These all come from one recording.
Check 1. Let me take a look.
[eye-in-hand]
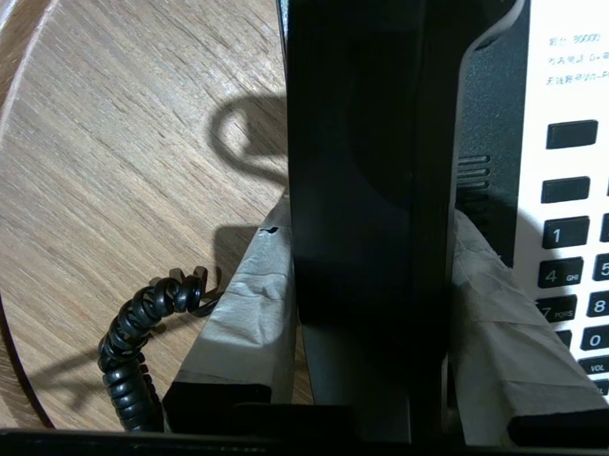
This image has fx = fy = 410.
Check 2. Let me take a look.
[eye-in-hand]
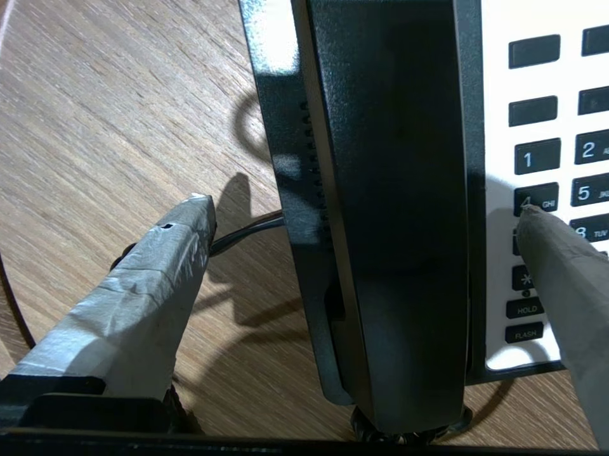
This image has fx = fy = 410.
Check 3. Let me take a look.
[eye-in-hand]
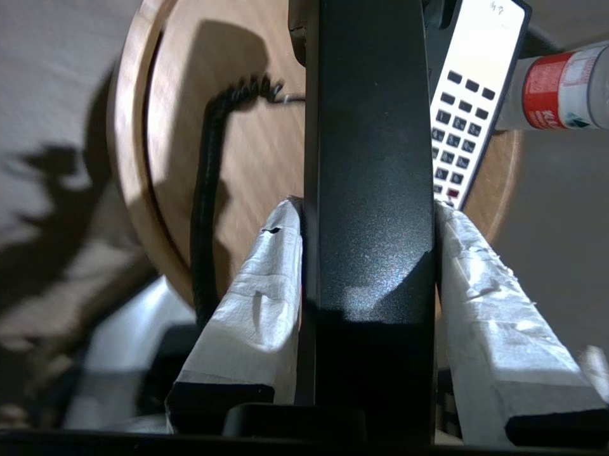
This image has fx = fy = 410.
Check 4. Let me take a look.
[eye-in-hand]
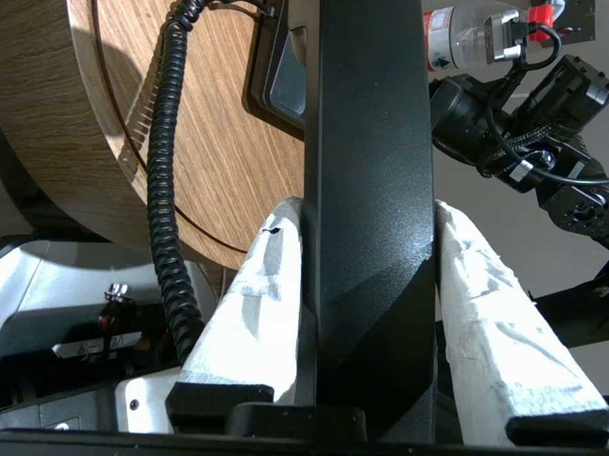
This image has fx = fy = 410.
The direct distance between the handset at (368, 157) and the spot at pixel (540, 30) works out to 0.390 meters.
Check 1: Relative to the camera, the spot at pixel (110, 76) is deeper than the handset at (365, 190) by 0.065 meters.
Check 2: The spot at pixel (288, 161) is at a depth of 0.139 meters.
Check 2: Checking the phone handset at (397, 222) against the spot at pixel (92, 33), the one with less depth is the phone handset at (397, 222).
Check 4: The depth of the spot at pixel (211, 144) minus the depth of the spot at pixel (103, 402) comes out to -0.084 meters.
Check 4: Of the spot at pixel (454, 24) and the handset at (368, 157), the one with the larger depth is the spot at pixel (454, 24).
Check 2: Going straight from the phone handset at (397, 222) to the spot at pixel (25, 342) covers 0.193 meters.
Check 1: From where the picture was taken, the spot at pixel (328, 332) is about 0.121 meters away.
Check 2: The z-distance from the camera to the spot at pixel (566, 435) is 0.224 meters.
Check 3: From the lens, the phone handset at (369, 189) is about 0.097 meters away.
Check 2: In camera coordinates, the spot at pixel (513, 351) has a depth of 0.162 meters.
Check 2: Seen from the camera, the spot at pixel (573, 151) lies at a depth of 0.130 meters.
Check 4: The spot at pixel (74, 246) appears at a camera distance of 0.580 meters.
